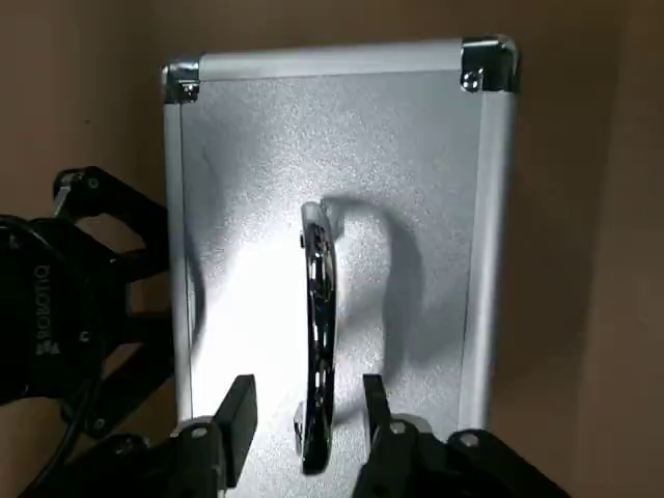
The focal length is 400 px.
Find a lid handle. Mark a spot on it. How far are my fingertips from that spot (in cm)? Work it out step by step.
Where the fingertips would meet: at (311, 391), depth: about 15.6 cm
Lid handle: at (316, 280), depth: about 14.1 cm
Ahead = object depth - fingertip depth = 14.1 - 15.6 = -1.5 cm
Right of the fingertips: about 0.3 cm
Down from the fingertips: about -4.4 cm
Straight-line distance = sqrt(ahead^2 + right^2 + down^2) = sqrt((-1.5)^2 + 0.3^2 + (-4.4)^2) = 4.7 cm
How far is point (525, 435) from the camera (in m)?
0.323
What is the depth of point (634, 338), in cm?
29.4
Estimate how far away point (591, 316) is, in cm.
29.9
